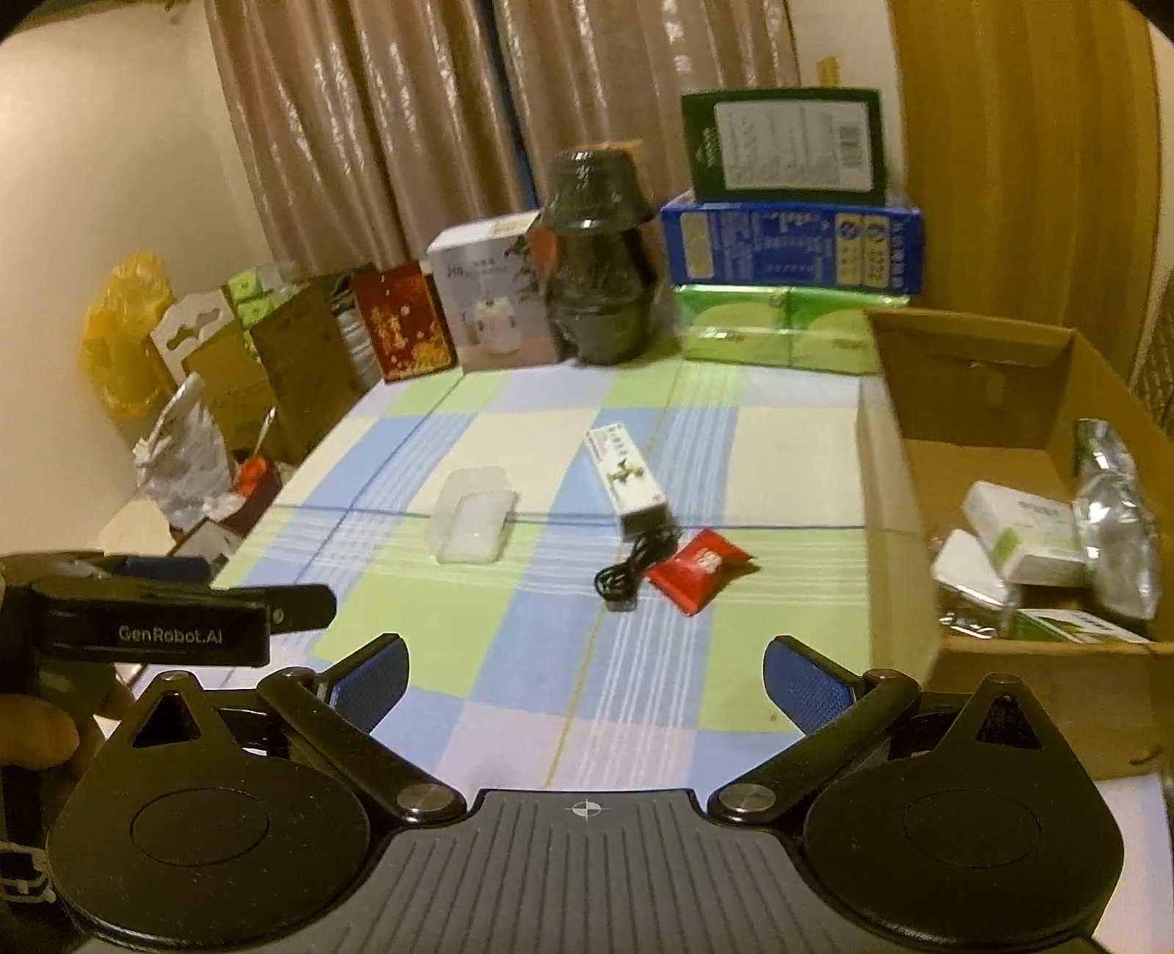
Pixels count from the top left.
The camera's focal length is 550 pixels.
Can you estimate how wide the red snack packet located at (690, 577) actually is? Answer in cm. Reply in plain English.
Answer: Something like 3.7 centimetres.
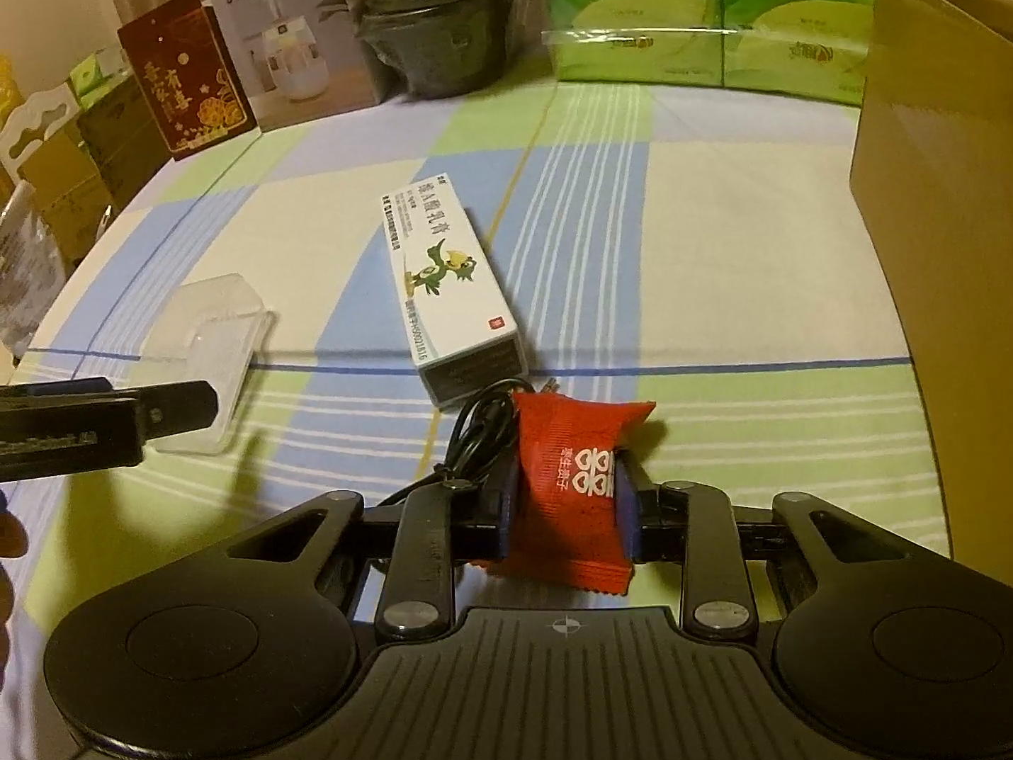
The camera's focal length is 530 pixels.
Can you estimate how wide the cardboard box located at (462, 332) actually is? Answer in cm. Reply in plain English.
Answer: Something like 3.7 centimetres.
